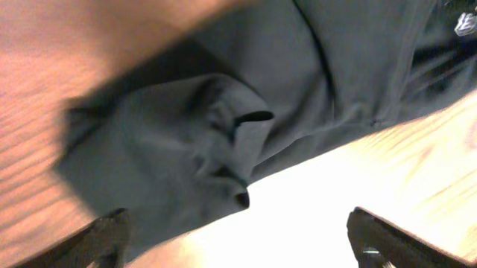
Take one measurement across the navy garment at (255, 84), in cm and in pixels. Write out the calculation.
Physical span ≈ 15.9 cm
Endpoints: (221, 18), (296, 164)
Span in the image = √((296 − 221)² + (164 − 18)²) = 164 px
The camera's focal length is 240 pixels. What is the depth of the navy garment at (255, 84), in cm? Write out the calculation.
Depth = focal length × physical span / span in the image = 240 × 15.9 / 164 = 23.3 cm
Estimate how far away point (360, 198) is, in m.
0.273
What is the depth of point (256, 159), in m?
0.246
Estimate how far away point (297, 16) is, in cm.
22.7
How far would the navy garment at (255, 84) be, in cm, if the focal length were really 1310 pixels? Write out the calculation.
Depth = focal length × physical span / span in the image = 1310 × 15.9 / 164 = 127.0 cm
